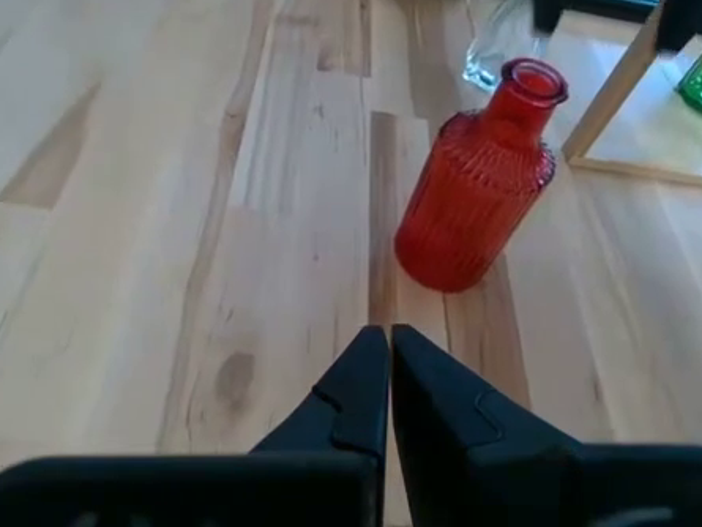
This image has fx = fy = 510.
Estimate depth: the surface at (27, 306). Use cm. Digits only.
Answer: 24.9
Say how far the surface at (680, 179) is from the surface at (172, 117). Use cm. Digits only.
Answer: 38.5
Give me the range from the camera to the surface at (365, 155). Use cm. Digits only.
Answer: 35.6
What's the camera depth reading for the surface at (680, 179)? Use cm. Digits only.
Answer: 40.1
